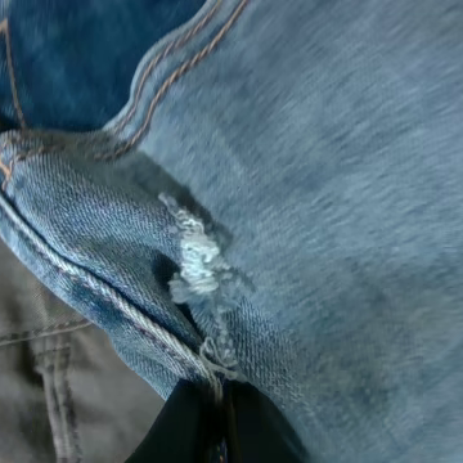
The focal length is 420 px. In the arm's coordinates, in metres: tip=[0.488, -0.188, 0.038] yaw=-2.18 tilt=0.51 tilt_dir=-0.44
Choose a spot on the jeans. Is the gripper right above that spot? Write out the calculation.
Jeans: at (327, 229)
Spot straight below the gripper: (224, 350)
Gap right in the image ≈ 0.030 m
Gap up in the image ≈ 0.037 m
Image right, in the arm's axes = (cos(yaw), sin(yaw)) = (cos(-2.18), sin(-2.18)) = (-0.572, -0.820)
Image up, in the arm's axes = (-sin(yaw), cos(yaw)) = (0.820, -0.572)
Move = gap right × image right + gap up × image up = 0.030 × (-0.572, -0.820) + 0.037 × (0.820, -0.572) = (0.013, -0.046) m
New position = tip + move = (0.488, -0.188) + (0.013, -0.046) = (0.501, -0.234) m
Distance to move = √(0.013² + (-0.046)²) = 0.048 m
Lined up (within 0.02 m)? 0.048 ≥ 0.02, so no
